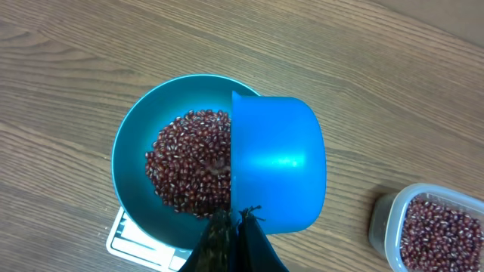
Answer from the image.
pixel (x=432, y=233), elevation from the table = 32mm
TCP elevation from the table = 236mm
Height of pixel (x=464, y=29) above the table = 0mm
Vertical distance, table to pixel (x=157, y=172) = 52mm
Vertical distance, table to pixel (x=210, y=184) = 52mm
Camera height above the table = 334mm
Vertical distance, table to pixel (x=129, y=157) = 77mm
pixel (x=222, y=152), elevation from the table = 49mm
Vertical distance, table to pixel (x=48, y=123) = 0mm
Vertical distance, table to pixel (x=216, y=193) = 51mm
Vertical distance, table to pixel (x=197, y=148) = 50mm
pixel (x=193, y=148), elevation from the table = 50mm
